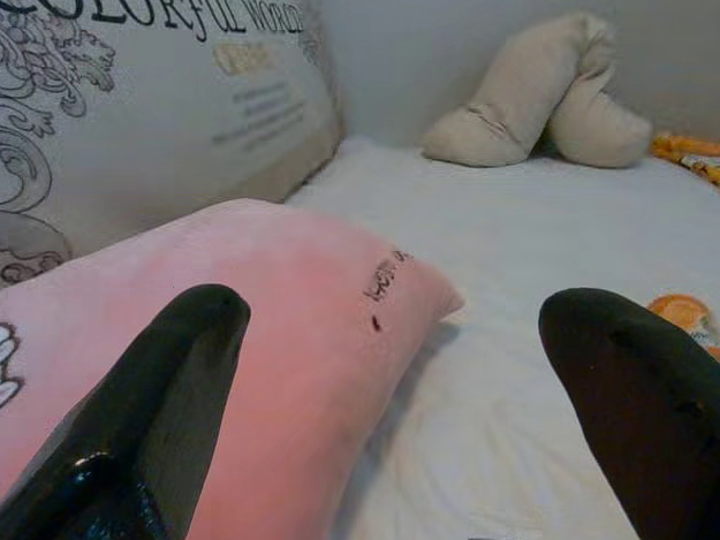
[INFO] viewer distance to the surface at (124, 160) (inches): 16
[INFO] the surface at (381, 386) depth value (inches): 11
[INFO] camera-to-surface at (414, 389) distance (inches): 15
